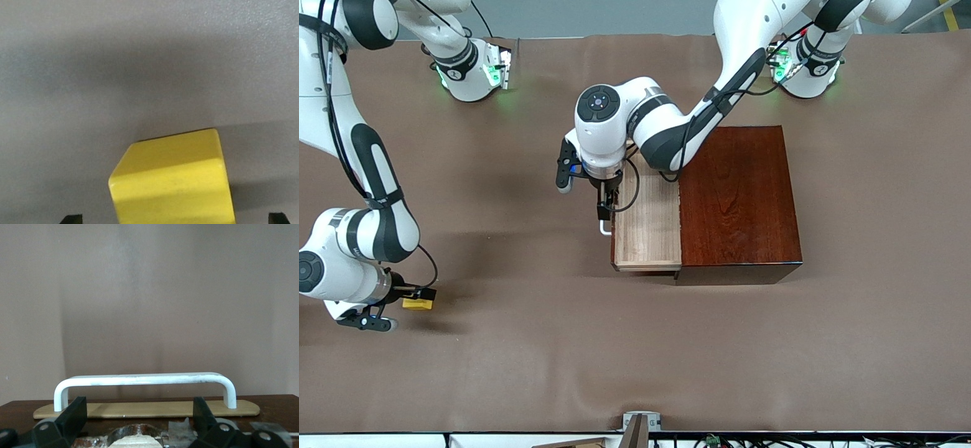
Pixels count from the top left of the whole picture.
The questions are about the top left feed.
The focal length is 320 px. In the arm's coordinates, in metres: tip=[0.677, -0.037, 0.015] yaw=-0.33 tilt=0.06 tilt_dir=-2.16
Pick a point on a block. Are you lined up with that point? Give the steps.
Block: pixel (178, 204)
Where the gripper would land: (176, 219)
Offset right in the image ≈ 0.003 m
Offset up in the image ≈ 0.021 m
Image right, in the arm's axes = (cos(yaw), sin(yaw)) = (cos(-0.33), sin(-0.33)) = (0.946, -0.324)
Image up, in the arm's axes = (-sin(yaw), cos(yaw)) = (0.324, 0.946)
Move = offset right * image right + offset up * image up = 0.003 * (0.946, -0.324) + 0.021 * (0.324, 0.946) = (0.010, 0.019) m
New position = tip + move = (0.677, -0.037) + (0.010, 0.019) = (0.687, -0.018) m
Distance to move = sqrt(0.010^2 + 0.019^2) = 0.021 m
Lined up (within 0.02 m)? 0.021 >= 0.02, so no
